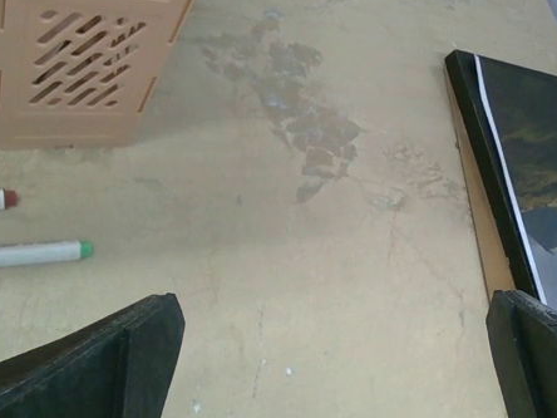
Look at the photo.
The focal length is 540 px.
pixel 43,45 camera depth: 29.1 centimetres
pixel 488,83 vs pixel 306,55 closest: pixel 306,55
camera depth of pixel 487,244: 53.7 centimetres
